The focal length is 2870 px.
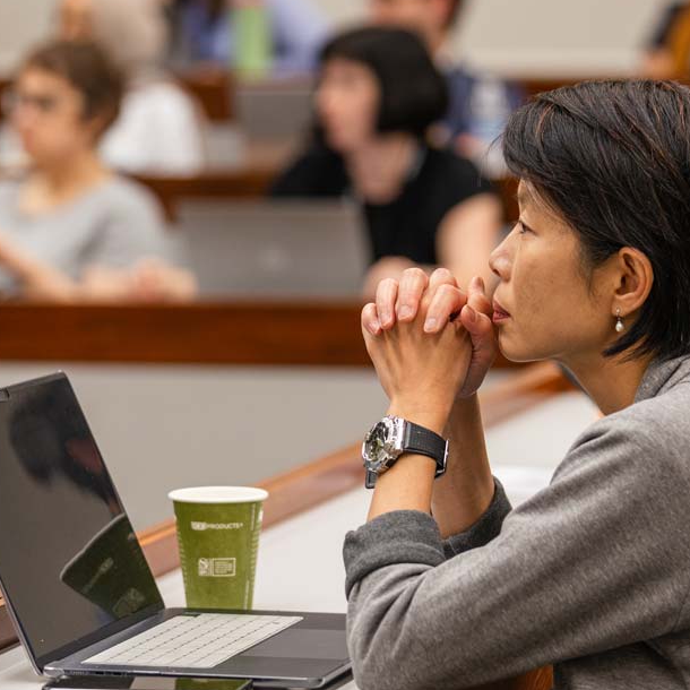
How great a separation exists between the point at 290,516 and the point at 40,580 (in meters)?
0.75

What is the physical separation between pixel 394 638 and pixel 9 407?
0.40 m

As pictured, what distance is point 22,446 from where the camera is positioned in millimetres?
2143

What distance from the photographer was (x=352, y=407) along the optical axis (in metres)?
4.57

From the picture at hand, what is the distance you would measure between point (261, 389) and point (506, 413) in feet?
3.37

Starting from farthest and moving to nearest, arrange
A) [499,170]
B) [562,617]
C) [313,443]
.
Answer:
[499,170] → [313,443] → [562,617]

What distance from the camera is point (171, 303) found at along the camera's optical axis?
15.7 feet

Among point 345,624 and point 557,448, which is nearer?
point 345,624

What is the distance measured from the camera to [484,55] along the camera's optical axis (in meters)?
12.6

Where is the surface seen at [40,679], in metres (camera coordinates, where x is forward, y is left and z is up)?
(2.03, 0.22, -0.24)

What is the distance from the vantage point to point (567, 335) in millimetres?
2090

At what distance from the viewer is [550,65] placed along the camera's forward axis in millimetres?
12392

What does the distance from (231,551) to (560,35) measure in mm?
10335

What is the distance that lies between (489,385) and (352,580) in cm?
259

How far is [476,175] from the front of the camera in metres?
5.92

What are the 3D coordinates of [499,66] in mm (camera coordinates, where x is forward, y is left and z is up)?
(12507, -672, 1213)

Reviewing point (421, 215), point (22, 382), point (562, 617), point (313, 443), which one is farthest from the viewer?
point (421, 215)

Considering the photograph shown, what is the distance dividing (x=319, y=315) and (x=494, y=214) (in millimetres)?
1189

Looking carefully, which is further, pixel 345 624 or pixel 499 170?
pixel 499 170

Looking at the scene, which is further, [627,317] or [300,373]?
[300,373]

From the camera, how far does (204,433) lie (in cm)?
440

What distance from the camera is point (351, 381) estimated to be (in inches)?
182

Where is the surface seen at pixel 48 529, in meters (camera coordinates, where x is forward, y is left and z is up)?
(2.12, 0.22, -0.14)
